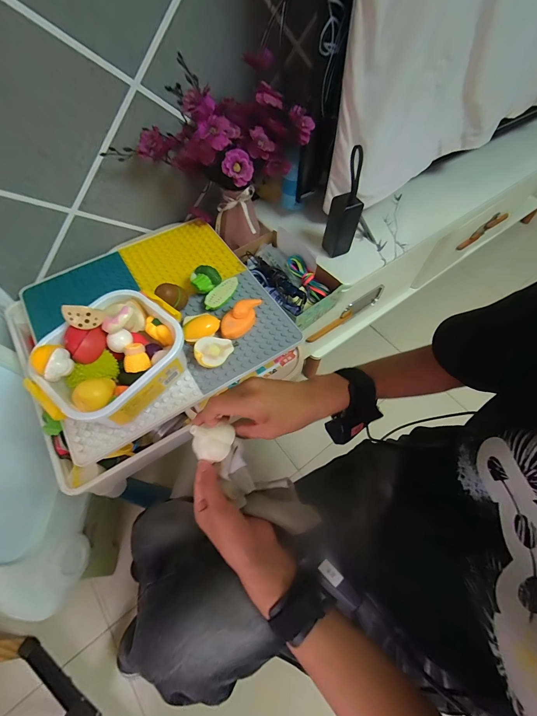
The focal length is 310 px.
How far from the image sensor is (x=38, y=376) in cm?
41.8

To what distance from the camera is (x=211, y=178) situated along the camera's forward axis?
67.1 centimetres

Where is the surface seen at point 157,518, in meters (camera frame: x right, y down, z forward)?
(-0.152, 0.220, 0.420)

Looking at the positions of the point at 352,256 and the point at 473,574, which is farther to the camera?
the point at 352,256

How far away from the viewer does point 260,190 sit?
2.644ft

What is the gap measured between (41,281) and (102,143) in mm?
305

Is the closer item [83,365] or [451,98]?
[83,365]

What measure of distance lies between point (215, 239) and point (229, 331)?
0.26m

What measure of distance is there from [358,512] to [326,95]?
70.8 centimetres

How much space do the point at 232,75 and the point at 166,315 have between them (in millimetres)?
466

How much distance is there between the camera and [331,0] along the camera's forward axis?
0.45 metres

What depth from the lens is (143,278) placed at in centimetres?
64.1

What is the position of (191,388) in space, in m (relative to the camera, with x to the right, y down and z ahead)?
(-0.130, 0.052, 0.519)

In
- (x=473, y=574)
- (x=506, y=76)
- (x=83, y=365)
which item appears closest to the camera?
(x=473, y=574)

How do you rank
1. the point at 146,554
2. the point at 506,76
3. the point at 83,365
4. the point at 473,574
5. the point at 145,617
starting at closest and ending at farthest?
the point at 473,574, the point at 145,617, the point at 146,554, the point at 83,365, the point at 506,76

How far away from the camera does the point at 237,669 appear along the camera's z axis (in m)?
0.31

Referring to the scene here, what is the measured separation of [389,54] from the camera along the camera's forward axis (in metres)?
0.54

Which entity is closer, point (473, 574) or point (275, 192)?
point (473, 574)

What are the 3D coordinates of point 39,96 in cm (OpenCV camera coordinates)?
(-34.8, -39.7, 46.6)

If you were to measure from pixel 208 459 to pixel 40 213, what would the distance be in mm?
576

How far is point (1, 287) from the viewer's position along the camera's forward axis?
0.61 meters

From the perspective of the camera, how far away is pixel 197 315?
0.58m

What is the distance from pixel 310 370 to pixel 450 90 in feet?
2.45
